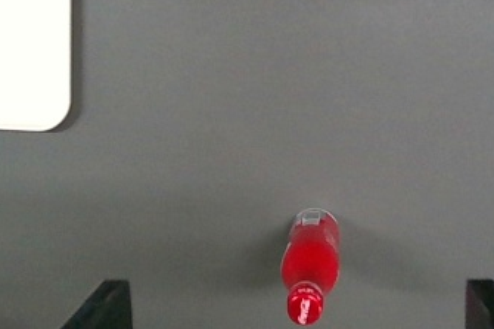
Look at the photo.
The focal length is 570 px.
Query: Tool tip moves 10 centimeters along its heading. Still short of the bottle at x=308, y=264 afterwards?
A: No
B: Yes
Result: B
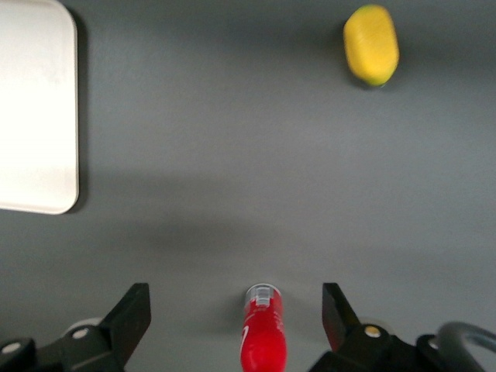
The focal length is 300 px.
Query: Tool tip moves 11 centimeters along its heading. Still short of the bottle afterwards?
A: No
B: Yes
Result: B
